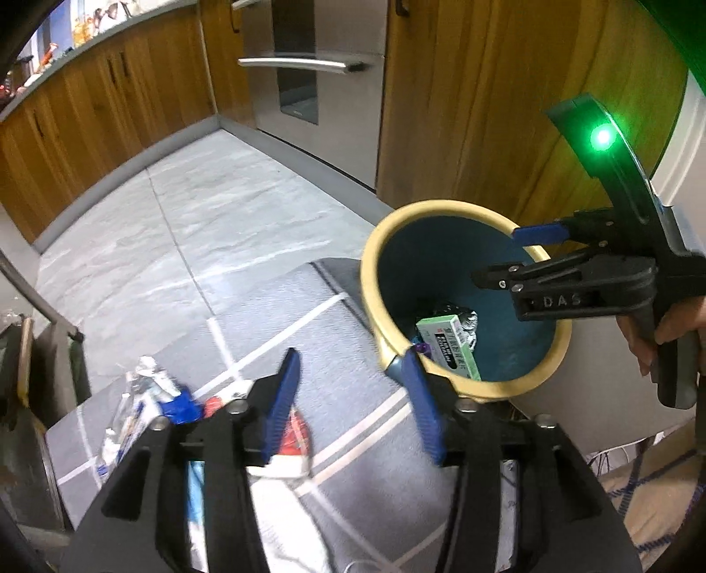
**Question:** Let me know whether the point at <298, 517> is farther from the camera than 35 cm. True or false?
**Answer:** False.

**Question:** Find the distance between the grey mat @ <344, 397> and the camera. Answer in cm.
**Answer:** About 23.1 cm.

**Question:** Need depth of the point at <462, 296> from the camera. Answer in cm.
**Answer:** About 43.5 cm.

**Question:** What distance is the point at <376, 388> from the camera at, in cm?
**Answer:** About 23.5 cm.

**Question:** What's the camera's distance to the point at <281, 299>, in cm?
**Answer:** About 28.7 cm.

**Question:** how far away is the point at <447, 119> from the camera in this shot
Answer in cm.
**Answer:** About 34.3 cm.

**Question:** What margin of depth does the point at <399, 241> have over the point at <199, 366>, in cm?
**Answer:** About 9.0 cm.

